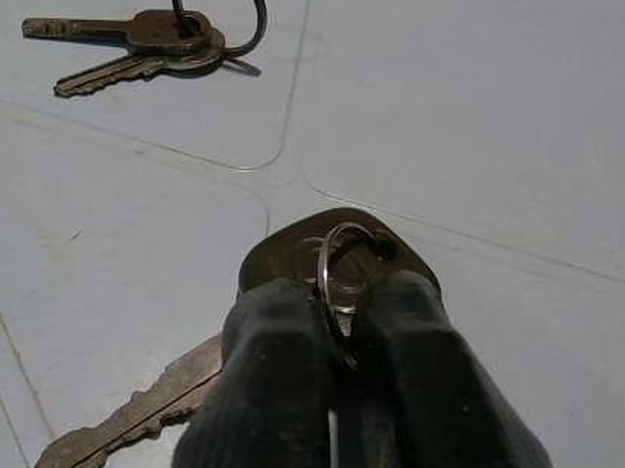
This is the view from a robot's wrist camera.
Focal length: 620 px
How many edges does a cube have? A cube has twelve edges.
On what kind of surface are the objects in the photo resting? A white tiled surface.
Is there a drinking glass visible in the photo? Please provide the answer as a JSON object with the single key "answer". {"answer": "no"}
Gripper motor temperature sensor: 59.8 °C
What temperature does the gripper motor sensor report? The gripper motor sensor reports a temperature of 59.8 °C.
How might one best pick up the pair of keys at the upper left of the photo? Grip them by their ring.
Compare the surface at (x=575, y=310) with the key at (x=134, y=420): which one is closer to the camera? key at (x=134, y=420)
